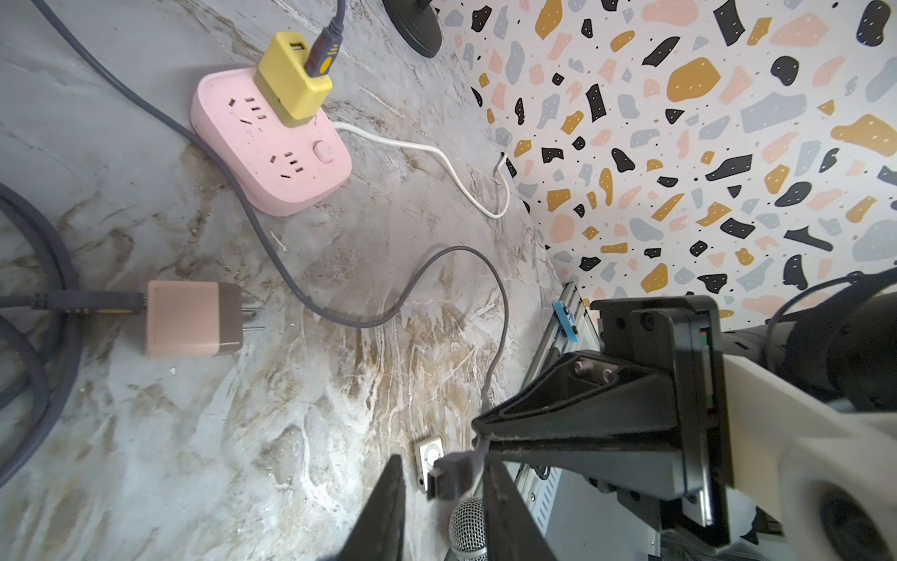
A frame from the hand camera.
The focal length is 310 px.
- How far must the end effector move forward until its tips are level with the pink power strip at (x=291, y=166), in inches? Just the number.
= 7.8
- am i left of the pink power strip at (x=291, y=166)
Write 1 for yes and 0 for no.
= 0
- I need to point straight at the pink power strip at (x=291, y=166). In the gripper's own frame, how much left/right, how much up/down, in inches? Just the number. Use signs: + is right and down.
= [-4.7, -2.3]
